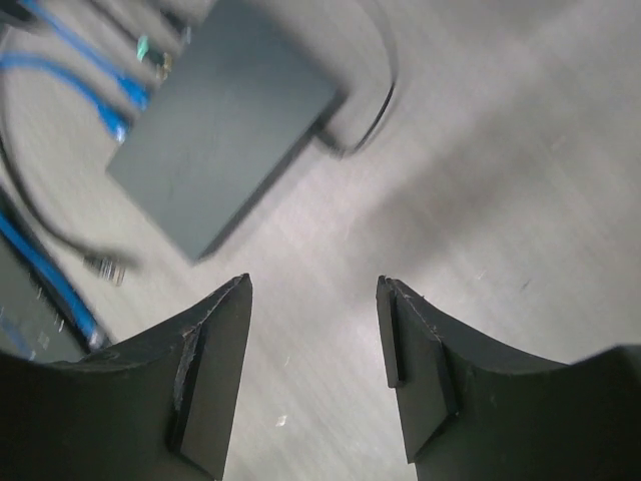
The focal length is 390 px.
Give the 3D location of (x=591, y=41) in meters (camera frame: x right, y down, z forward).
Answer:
(0.151, -0.111, 0.217)

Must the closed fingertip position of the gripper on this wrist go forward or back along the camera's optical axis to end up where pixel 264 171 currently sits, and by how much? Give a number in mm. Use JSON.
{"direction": "forward", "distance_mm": 108}

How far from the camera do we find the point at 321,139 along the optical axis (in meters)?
0.267

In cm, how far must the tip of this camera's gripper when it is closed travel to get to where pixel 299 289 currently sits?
14.5

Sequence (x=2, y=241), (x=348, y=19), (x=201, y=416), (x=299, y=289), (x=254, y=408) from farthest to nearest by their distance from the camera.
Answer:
(x=2, y=241)
(x=254, y=408)
(x=299, y=289)
(x=348, y=19)
(x=201, y=416)

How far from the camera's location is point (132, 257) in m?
0.329

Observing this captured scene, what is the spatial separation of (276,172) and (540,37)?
17.7cm

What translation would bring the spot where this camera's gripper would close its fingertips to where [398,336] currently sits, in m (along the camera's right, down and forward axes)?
(0.027, 0.013, -0.024)

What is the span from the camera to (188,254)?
0.283m

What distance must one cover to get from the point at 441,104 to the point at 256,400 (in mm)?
263

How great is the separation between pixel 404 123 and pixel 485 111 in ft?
0.161

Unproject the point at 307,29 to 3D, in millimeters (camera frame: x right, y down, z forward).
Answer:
(-9, -139, 257)

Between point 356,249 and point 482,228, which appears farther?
point 356,249

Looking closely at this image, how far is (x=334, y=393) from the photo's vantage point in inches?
11.83

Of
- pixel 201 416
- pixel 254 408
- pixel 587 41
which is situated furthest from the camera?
pixel 254 408

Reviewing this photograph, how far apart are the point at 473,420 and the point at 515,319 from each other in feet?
0.713

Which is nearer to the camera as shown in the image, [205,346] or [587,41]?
[205,346]

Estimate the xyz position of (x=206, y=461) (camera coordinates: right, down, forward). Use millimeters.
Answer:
(-28, 55, 96)

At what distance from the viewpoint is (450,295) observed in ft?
0.864

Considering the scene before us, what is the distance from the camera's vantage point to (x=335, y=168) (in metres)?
0.269

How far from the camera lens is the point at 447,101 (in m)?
0.242

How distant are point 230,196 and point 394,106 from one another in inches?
4.84

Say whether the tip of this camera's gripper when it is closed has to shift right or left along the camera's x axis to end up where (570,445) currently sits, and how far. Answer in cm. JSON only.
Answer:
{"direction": "right", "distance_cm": 3.1}

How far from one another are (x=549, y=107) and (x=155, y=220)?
269 mm

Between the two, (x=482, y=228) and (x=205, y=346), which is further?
(x=482, y=228)

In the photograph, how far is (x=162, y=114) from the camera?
0.886 ft

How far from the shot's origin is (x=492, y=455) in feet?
0.205
